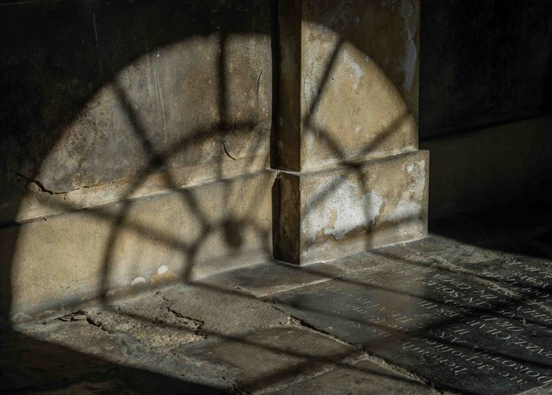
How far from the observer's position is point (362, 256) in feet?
24.9

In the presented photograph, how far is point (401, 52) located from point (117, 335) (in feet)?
10.2

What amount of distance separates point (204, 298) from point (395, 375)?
1.70 metres

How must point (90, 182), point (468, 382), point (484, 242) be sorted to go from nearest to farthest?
1. point (468, 382)
2. point (90, 182)
3. point (484, 242)

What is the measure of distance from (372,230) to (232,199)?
4.07 feet

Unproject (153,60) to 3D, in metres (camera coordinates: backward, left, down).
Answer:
(-6.59, 0.83, -0.93)

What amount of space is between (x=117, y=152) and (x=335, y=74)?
1.72 meters

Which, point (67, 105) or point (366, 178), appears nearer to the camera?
point (67, 105)

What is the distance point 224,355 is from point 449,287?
1.92m

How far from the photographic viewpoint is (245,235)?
732cm

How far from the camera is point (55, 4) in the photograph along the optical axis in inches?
239

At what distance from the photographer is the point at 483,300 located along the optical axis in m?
6.70

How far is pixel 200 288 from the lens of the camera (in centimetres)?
695

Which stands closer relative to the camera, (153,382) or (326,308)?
(153,382)

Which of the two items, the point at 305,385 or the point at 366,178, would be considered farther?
the point at 366,178

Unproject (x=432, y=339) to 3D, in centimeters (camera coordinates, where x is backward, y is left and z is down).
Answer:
(-608, -98, 89)

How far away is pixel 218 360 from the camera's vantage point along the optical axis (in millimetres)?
5816

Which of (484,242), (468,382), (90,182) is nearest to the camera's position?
(468,382)

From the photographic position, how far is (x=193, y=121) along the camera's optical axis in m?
6.89

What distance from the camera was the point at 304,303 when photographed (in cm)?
667

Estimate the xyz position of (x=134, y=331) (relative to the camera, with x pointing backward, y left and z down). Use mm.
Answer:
(-6266, 913, 863)

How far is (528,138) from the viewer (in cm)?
923

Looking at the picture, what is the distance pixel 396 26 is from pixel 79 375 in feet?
11.8
